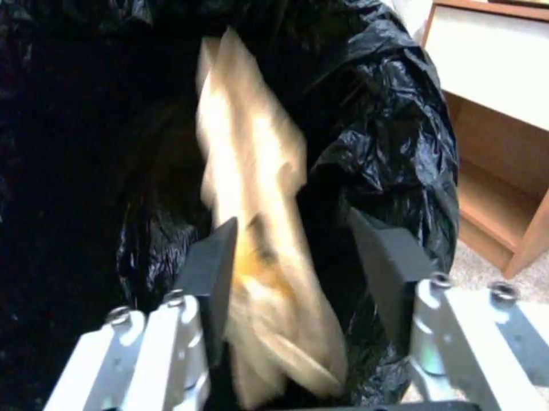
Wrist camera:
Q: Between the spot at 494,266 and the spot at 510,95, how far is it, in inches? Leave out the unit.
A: 12.7
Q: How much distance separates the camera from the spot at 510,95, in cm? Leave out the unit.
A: 63.2
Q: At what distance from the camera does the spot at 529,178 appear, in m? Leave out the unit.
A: 0.826
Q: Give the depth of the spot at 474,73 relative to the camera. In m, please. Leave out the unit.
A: 0.685
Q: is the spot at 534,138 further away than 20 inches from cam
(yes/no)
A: yes
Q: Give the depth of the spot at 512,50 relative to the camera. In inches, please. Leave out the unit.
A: 24.3
